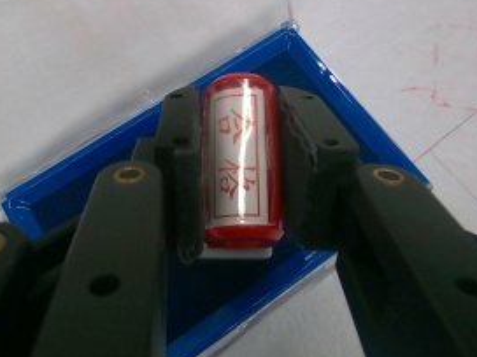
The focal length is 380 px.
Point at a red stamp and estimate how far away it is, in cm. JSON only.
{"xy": [241, 156], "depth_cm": 10.1}
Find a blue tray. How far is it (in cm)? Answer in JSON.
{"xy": [332, 93], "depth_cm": 15.0}
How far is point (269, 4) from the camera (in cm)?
18.2
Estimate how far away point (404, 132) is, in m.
0.160
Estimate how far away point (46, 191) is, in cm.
13.9
